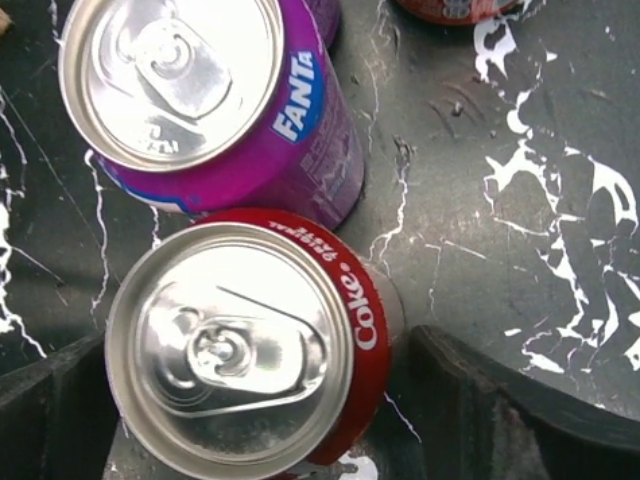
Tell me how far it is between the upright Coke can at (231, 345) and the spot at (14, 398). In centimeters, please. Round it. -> 4 centimeters.
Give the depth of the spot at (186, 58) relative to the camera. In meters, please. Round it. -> 0.12 meters.
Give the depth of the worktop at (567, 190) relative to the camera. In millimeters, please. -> 209 millimeters.
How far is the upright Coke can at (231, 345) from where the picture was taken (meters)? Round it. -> 0.10 meters.
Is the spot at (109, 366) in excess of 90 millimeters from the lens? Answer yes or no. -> Yes.
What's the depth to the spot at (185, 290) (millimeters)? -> 109 millimeters.
